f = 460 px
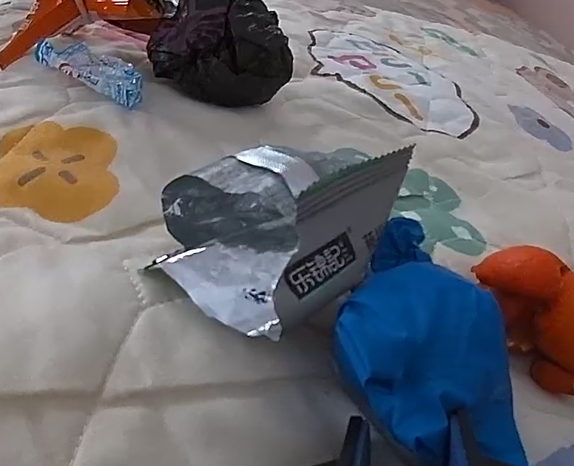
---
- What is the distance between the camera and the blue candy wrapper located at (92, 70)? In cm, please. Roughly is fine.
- ~23 cm
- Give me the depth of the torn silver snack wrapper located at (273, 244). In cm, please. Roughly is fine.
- ~12 cm
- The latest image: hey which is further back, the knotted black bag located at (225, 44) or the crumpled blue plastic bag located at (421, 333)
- The knotted black bag
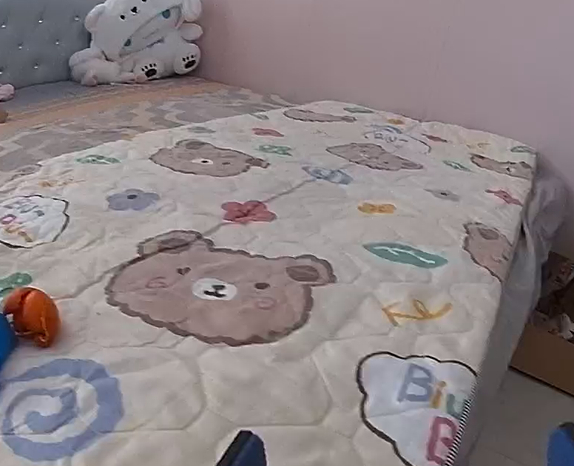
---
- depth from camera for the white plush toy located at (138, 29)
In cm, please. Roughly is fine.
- ~198 cm
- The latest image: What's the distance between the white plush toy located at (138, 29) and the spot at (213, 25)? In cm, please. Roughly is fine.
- ~38 cm
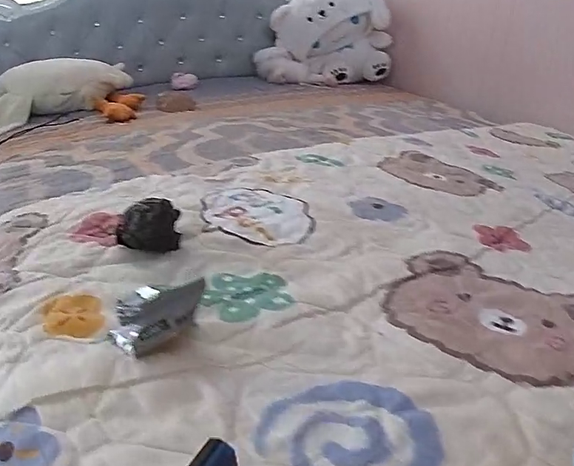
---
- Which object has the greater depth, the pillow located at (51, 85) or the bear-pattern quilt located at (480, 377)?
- The pillow
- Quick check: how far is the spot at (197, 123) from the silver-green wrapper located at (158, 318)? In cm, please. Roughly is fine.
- ~103 cm
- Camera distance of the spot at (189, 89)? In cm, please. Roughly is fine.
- ~186 cm
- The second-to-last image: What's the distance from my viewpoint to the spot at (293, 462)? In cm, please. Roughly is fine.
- ~27 cm
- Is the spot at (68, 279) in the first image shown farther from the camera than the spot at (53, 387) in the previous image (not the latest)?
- No
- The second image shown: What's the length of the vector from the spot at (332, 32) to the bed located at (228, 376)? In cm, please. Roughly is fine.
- ~175 cm
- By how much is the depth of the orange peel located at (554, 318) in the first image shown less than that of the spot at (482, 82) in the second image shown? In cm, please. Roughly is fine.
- 134 cm
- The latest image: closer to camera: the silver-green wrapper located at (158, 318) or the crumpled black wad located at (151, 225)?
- The silver-green wrapper
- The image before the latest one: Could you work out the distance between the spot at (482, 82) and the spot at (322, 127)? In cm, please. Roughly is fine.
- ~64 cm
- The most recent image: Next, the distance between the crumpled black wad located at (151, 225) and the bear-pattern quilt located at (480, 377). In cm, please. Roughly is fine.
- ~35 cm
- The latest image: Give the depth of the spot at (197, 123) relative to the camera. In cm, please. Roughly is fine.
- ~127 cm
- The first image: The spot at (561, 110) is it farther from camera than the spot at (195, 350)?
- Yes
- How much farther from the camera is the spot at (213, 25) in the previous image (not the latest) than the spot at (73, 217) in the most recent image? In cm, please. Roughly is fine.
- 159 cm
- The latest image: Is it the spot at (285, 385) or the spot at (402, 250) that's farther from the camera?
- The spot at (402, 250)
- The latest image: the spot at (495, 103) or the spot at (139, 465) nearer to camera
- The spot at (139, 465)
